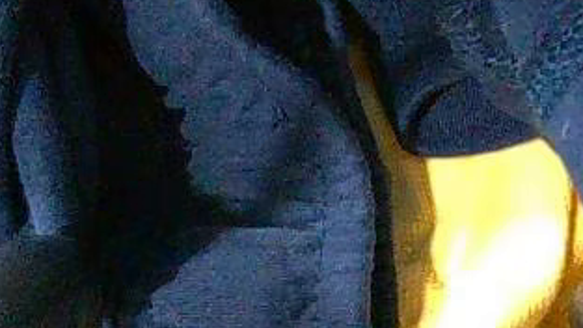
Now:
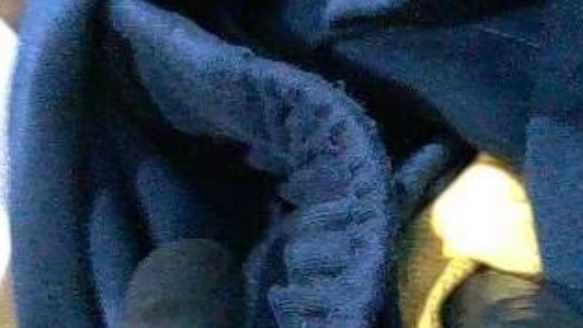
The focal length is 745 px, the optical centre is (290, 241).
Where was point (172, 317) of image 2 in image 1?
on the gripper
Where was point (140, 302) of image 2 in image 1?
on the gripper
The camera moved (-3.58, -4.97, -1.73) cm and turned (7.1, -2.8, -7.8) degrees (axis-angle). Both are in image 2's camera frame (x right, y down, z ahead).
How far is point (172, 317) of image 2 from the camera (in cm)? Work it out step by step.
Match in image 1: it moves with the camera, so can't triangulate
Depth by eye ≈ 7.9 cm
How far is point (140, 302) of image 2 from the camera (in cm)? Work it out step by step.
Match in image 1: it moves with the camera, so can't triangulate
Depth by eye ≈ 8.4 cm
